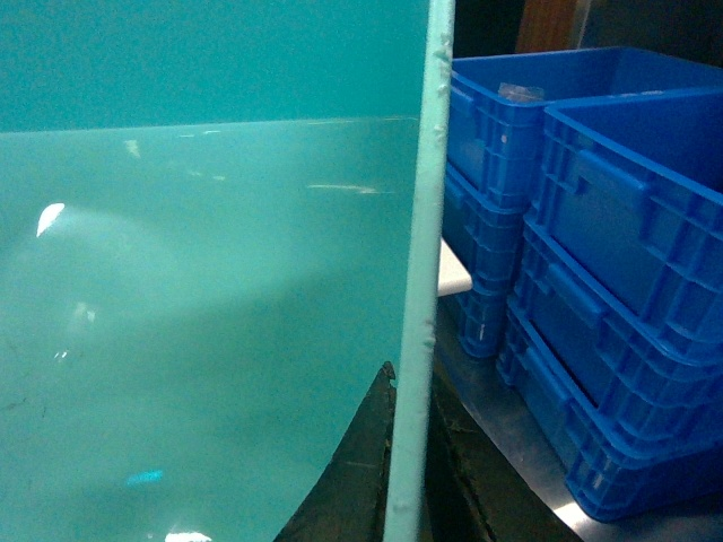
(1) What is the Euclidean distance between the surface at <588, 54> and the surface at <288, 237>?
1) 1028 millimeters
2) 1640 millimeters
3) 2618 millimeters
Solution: 1
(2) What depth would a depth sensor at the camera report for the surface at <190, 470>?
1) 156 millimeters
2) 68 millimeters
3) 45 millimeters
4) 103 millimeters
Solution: 1
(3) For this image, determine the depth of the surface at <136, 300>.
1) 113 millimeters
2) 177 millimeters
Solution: 2
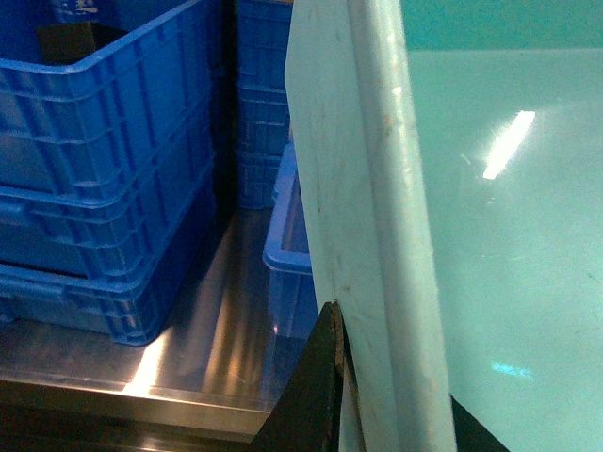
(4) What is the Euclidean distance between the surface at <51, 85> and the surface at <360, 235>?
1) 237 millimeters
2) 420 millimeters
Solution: 2
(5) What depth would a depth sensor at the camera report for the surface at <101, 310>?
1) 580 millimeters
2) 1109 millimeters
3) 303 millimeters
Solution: 1
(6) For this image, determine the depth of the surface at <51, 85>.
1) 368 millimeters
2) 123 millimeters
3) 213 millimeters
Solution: 1
